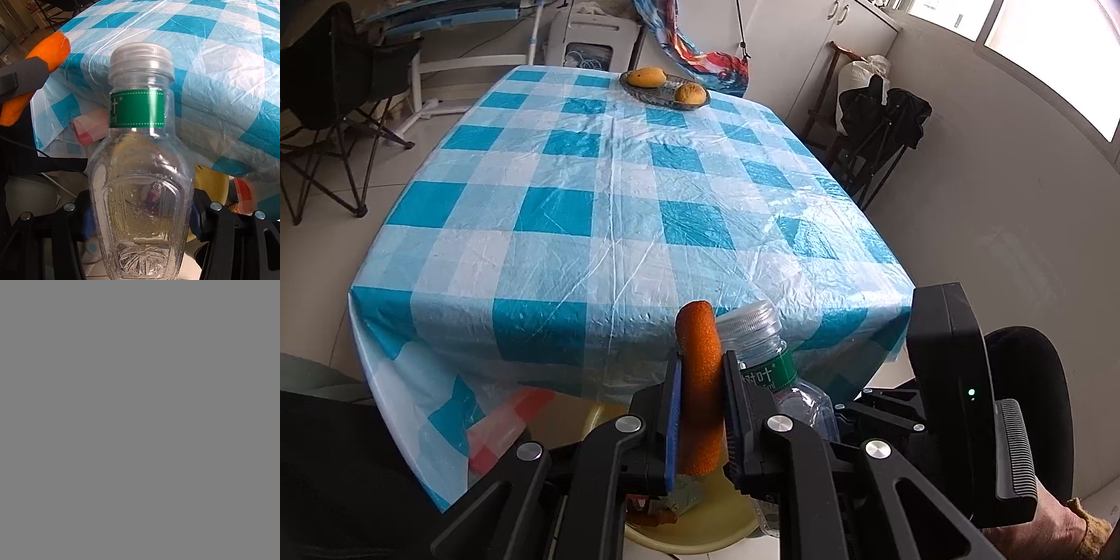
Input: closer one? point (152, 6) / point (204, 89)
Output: Point (204, 89).
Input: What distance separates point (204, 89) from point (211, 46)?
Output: 5.0 cm.
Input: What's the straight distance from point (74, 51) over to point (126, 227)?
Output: 18.0 cm.
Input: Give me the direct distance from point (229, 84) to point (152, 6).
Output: 19.0 cm.
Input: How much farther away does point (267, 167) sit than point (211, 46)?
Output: 2.0 cm.
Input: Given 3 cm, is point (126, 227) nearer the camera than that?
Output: No.
